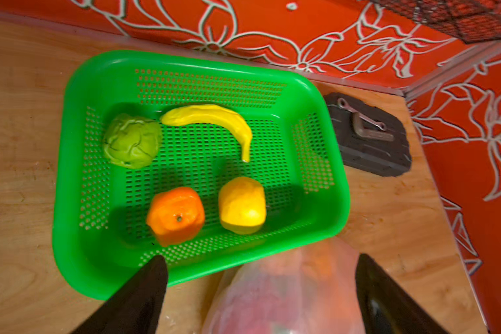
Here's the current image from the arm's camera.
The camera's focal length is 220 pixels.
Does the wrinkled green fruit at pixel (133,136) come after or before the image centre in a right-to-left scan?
After.
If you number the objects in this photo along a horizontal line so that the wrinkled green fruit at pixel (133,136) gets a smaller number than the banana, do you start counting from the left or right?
Left.
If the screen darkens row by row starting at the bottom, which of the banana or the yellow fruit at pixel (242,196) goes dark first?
The yellow fruit.
